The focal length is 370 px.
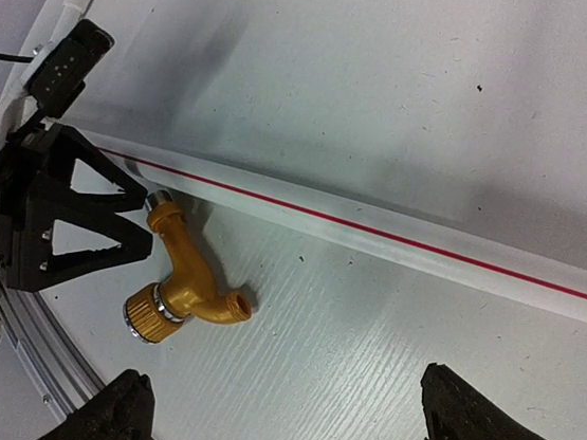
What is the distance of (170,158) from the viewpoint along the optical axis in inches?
9.80

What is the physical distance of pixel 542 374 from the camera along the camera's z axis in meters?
0.158

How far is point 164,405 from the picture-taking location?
10.15 inches

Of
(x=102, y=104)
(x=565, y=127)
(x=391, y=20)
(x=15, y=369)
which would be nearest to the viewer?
(x=565, y=127)

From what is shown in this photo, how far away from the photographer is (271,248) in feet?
0.751

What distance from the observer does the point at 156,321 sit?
0.224 metres

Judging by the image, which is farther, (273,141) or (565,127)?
(273,141)

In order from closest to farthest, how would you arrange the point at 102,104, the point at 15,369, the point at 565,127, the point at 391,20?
the point at 565,127
the point at 391,20
the point at 102,104
the point at 15,369

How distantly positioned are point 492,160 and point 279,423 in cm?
20.9

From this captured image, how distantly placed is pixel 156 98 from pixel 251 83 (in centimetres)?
9.5

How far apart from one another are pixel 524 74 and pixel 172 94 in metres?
0.257

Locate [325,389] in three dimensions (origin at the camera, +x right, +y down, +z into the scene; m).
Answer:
(0.020, 0.104, 0.207)

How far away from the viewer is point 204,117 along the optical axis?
260mm

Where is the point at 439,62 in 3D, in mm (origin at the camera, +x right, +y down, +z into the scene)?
(89, -94, 194)

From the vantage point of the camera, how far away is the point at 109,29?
33.1 centimetres

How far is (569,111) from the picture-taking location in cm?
16.2

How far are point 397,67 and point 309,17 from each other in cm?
7.8

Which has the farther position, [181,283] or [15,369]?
[15,369]

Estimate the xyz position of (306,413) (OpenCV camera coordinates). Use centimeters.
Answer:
(0.9, 12.3, 21.0)

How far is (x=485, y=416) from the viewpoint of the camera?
0.065 meters

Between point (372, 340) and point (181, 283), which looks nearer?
point (372, 340)

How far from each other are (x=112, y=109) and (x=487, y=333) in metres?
0.352

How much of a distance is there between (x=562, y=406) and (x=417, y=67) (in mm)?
219
